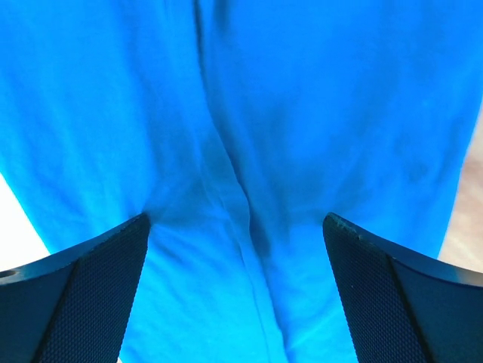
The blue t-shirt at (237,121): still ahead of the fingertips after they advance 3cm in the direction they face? no
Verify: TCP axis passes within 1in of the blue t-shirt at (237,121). no
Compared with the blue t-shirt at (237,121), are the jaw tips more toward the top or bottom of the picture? bottom
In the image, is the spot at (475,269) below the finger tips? yes
